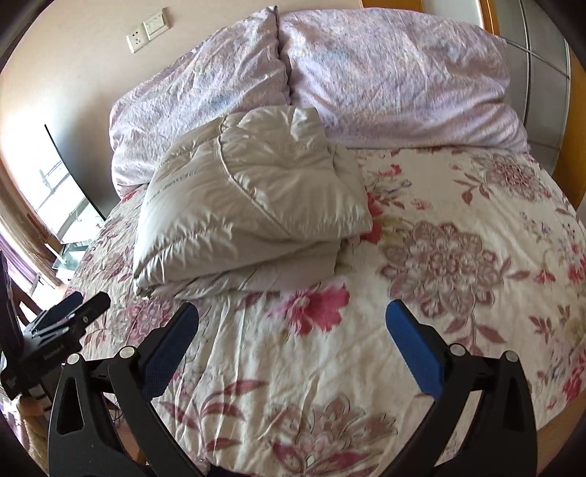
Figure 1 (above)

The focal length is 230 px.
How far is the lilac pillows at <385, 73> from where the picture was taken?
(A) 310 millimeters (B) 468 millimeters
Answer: (A) 310 millimeters
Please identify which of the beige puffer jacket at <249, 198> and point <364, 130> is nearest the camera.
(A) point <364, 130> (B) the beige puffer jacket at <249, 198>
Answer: (B) the beige puffer jacket at <249, 198>
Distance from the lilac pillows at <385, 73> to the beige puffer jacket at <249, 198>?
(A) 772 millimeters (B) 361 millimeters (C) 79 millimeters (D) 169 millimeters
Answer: (B) 361 millimeters
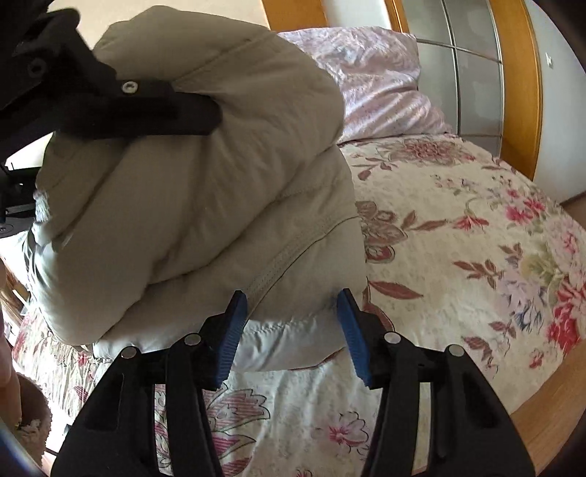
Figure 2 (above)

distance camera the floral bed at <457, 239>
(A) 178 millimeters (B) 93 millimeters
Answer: (A) 178 millimeters
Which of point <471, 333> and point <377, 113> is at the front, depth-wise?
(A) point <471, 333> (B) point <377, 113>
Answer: (A) point <471, 333>
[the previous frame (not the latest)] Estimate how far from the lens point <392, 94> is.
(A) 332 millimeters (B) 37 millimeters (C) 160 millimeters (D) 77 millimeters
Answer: (A) 332 millimeters
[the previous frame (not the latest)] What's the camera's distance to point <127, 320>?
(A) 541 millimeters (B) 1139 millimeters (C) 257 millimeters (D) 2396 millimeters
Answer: (C) 257 millimeters
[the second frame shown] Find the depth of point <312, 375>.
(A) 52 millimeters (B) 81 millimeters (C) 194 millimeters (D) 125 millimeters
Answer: (D) 125 millimeters
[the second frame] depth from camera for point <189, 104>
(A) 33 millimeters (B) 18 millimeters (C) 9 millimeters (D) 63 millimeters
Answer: (D) 63 millimeters
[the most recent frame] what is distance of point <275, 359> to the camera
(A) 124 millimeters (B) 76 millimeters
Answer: (A) 124 millimeters
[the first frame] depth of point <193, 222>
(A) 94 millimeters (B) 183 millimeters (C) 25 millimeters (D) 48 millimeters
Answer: (B) 183 millimeters
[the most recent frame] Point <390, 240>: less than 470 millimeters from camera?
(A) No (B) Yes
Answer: (B) Yes
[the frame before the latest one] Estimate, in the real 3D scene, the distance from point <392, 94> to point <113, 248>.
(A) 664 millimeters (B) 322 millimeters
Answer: (A) 664 millimeters
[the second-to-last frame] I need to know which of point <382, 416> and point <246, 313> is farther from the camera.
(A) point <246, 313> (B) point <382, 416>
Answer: (A) point <246, 313>
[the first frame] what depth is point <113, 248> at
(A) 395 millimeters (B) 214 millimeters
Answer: (A) 395 millimeters
